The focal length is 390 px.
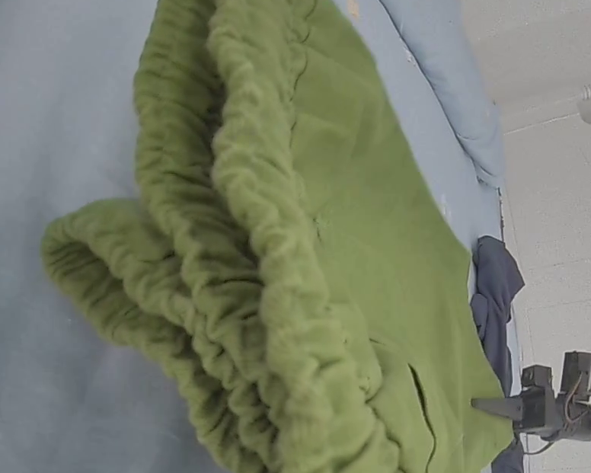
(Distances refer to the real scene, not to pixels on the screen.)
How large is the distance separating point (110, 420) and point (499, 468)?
0.62 meters

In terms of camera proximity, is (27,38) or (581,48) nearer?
(27,38)

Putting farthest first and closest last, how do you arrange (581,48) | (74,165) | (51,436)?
(581,48)
(74,165)
(51,436)

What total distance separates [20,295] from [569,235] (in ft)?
4.45

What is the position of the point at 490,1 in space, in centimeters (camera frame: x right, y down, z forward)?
(81.3, -104.8, 146.3)

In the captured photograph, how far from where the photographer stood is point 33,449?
0.281ft

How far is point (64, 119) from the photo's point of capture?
0.12 metres

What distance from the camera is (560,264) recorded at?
1.06 m

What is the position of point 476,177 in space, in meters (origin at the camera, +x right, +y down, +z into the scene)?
(0.436, -0.149, 0.898)

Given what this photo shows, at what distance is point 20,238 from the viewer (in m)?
0.10

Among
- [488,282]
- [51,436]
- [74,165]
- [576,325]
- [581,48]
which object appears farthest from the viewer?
[581,48]

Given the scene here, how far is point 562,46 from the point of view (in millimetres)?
1355

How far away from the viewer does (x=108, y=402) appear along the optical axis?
0.11m

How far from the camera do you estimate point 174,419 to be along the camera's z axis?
125mm

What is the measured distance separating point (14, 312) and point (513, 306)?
128.9 centimetres

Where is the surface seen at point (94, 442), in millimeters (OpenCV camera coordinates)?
(-60, 58, 100)

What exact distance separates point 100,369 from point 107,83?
0.10 metres

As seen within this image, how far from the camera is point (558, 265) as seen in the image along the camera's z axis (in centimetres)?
106.6

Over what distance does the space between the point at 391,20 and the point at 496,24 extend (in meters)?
1.45

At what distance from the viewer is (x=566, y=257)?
106.1 cm

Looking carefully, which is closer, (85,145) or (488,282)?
(85,145)

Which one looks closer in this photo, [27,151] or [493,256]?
[27,151]

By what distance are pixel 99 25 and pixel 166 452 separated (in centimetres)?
15.2
